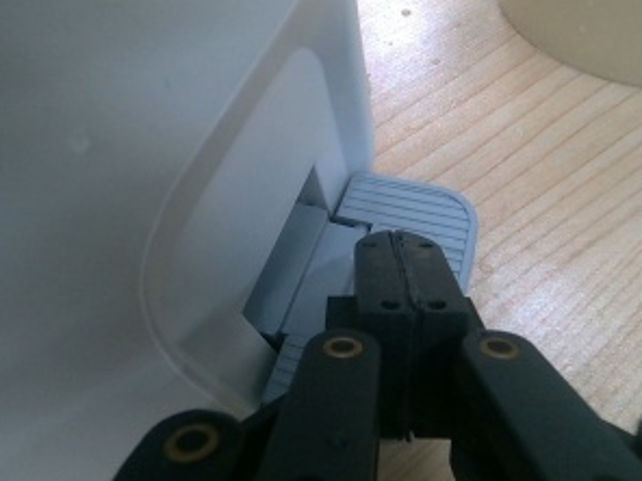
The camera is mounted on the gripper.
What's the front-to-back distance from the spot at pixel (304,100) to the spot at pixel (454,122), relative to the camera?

57mm

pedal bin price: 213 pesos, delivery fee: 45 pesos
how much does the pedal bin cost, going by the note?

the pedal bin costs 213 pesos.

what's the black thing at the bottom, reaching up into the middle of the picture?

it's a black robot gripper with its jaws closed together.

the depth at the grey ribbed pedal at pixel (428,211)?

119mm

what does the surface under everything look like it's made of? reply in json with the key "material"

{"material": "wood"}

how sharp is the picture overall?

a bit soft and grainy

